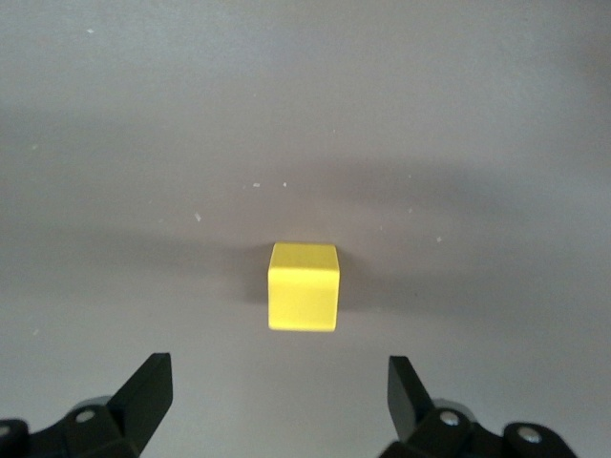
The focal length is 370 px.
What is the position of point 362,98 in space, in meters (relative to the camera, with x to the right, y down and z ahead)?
(0.038, -0.093, 0.261)

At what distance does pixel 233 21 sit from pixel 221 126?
0.227 feet

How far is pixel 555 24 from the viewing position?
0.799ft

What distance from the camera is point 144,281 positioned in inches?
12.35

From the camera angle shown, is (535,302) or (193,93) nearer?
(193,93)

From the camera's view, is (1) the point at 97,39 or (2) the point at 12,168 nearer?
(1) the point at 97,39

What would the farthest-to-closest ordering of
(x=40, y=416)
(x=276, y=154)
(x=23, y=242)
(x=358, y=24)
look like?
(x=40, y=416) → (x=23, y=242) → (x=276, y=154) → (x=358, y=24)

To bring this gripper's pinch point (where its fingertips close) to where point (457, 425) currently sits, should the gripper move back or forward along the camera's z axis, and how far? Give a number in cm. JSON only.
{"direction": "back", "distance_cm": 6.3}

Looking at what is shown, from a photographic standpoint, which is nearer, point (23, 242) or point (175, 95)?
point (175, 95)

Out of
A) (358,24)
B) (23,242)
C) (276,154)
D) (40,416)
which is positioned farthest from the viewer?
(40,416)

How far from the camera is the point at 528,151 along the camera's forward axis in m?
0.273

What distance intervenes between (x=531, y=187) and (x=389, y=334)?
0.169 metres

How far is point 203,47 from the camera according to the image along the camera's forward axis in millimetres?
249

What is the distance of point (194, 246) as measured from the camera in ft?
0.992

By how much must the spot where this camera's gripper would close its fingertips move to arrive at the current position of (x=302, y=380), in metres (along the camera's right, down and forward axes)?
(0.005, 0.083, 0.188)

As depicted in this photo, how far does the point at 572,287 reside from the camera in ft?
1.034

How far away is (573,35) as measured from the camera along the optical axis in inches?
9.68

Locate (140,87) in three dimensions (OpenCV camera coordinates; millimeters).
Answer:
(-118, -101, 258)

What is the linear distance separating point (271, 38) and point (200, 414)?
347mm

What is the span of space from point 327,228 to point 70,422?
218mm

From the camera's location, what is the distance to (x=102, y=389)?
0.357 m

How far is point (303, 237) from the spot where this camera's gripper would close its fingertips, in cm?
14.6

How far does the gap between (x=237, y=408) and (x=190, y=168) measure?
0.241m

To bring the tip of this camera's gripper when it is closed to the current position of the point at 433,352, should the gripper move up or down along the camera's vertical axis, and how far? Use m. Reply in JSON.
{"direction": "down", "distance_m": 0.053}

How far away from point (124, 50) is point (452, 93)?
0.229 meters

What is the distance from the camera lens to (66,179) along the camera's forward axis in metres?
0.282

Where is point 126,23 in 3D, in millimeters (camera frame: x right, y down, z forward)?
(-121, -138, 244)
